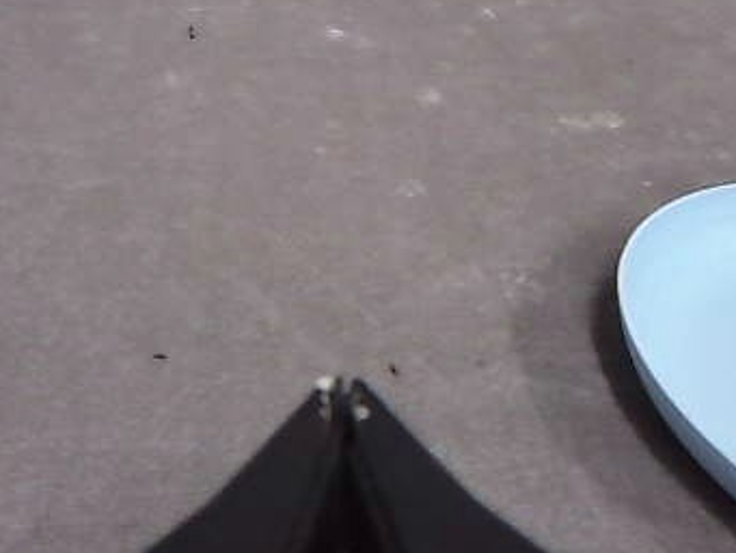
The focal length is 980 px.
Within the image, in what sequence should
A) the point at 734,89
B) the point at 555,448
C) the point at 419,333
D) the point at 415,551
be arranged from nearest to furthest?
the point at 415,551
the point at 555,448
the point at 419,333
the point at 734,89

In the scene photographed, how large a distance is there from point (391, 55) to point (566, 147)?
0.368 feet

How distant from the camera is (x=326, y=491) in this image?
0.108 metres

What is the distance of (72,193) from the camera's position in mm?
361

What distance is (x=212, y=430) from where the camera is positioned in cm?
27.8

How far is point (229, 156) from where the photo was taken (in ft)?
1.303

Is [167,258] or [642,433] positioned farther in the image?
[167,258]

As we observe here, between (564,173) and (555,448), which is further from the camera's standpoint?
(564,173)

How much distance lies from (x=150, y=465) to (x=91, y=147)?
0.552ft

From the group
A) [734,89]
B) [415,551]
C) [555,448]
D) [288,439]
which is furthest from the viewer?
[734,89]

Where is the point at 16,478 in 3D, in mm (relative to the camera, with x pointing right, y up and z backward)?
(-91, -52, -256)

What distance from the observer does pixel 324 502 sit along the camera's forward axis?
0.350 ft

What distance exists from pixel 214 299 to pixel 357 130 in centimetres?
13.4

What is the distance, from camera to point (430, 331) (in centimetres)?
32.5

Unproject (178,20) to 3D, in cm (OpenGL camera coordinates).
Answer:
(-9.8, 13.3, -49.9)

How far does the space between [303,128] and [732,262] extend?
182mm

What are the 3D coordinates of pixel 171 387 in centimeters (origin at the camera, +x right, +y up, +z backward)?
(-5.8, -3.3, -28.9)

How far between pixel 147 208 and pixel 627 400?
18.1 cm

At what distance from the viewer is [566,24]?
0.559m

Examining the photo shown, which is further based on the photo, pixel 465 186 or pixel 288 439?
pixel 465 186

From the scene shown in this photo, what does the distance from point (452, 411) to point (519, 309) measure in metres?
0.059

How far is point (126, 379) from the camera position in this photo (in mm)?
289

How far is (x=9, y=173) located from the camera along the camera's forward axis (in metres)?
0.366
